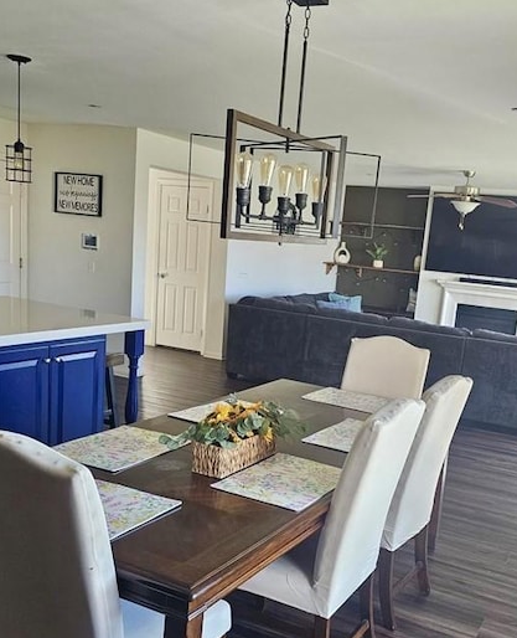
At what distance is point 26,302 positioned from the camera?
426 centimetres

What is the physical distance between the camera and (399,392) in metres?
3.38

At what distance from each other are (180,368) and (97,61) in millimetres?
3865

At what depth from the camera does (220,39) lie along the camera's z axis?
129 inches

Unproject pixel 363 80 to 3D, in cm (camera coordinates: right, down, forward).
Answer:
(62, -140, 379)

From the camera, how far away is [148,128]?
6328 mm

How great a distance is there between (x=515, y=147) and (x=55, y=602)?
17.5 feet

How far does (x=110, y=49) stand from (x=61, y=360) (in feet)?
5.66

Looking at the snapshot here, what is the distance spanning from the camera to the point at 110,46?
3.59 m

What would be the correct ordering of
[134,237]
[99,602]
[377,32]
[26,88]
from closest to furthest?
[99,602]
[377,32]
[26,88]
[134,237]

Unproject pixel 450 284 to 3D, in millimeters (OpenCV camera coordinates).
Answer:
(2804, -494, 9222)

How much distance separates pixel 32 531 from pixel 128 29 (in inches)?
103

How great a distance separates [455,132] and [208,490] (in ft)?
13.6

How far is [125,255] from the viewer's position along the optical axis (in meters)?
6.45

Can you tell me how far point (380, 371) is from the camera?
11.3ft

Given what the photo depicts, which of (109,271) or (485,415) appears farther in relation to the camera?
(109,271)

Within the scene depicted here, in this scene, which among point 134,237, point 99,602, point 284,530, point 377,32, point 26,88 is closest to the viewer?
point 99,602

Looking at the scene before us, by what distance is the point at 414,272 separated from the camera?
973cm

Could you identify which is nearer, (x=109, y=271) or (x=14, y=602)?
(x=14, y=602)

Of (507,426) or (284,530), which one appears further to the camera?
(507,426)

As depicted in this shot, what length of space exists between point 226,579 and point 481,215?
27.9 ft

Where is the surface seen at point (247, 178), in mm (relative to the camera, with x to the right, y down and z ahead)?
(-40, -536, 2485)

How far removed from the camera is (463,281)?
9237mm
